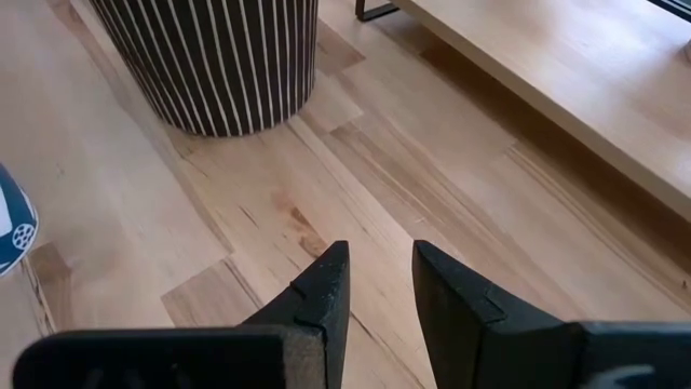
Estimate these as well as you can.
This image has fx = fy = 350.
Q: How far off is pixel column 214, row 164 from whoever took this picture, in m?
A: 0.230 m
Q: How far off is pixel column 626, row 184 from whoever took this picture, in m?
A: 0.254 m
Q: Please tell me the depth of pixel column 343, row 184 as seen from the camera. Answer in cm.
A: 23.2 cm
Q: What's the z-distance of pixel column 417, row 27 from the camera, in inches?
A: 13.3 in
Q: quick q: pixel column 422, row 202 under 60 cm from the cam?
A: yes
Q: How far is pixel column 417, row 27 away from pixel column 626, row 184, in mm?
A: 223 mm
